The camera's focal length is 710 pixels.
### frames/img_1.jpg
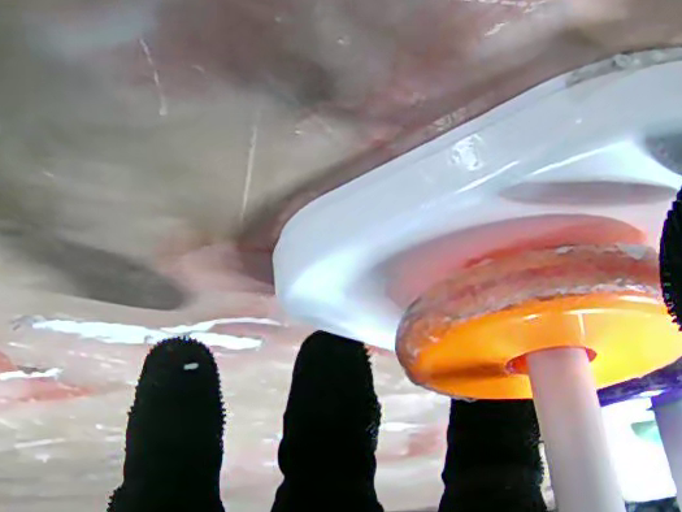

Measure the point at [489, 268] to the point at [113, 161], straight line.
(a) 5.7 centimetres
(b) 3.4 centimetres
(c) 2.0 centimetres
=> (a)
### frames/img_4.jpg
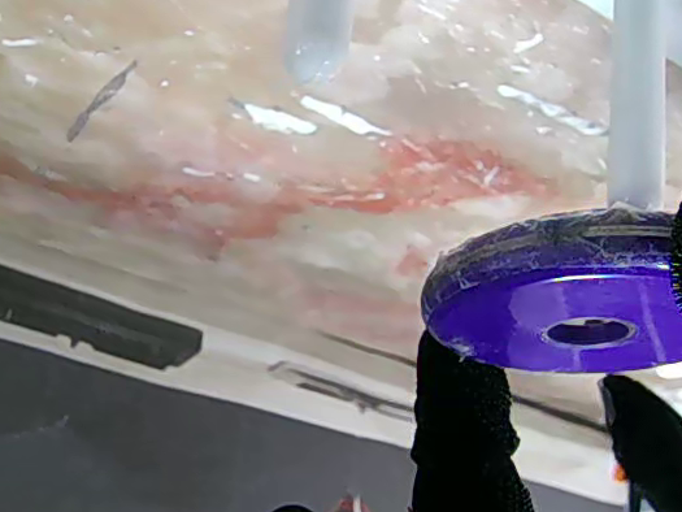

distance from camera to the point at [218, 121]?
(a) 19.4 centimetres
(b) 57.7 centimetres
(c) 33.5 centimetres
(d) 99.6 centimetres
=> (c)
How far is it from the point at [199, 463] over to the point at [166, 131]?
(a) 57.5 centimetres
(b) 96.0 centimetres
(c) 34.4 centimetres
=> (c)
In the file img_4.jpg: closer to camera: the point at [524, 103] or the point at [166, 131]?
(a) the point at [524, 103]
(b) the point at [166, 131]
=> (a)
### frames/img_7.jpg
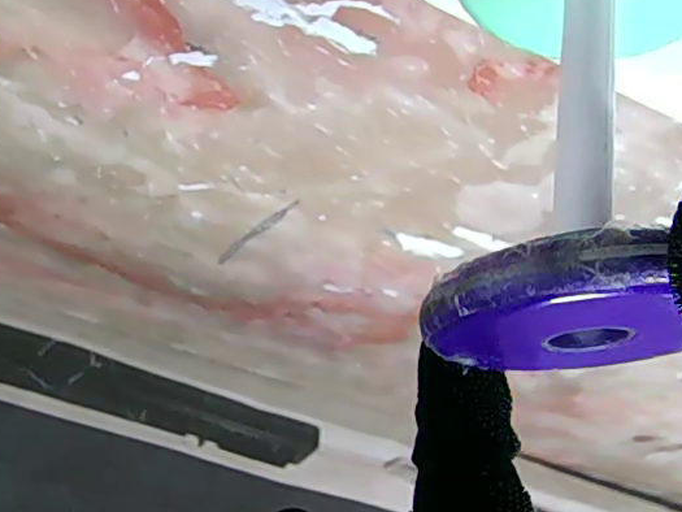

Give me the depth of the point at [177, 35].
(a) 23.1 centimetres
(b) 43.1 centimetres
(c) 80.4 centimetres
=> (a)
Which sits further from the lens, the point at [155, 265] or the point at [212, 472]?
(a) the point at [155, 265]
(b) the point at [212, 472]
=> (b)
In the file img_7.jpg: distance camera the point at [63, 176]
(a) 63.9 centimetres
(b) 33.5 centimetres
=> (b)
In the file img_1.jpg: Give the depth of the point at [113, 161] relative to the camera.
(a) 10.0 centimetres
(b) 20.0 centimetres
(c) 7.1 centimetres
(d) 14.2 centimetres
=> (a)
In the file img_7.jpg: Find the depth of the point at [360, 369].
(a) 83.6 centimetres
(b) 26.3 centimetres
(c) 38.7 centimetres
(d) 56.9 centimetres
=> (d)
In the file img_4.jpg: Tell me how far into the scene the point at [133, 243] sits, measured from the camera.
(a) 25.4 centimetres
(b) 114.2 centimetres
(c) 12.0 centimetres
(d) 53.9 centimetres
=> (d)
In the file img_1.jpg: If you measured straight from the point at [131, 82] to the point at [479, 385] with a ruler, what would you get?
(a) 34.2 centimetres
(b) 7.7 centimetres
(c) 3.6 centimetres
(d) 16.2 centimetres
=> (b)
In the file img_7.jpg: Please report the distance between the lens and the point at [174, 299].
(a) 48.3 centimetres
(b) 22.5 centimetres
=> (a)
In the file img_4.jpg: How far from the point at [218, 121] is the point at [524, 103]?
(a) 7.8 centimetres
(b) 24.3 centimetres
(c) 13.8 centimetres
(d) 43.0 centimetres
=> (c)
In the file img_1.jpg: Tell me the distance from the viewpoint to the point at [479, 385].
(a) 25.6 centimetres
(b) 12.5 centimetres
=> (b)
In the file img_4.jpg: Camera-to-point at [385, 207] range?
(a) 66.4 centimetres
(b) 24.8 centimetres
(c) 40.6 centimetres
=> (c)
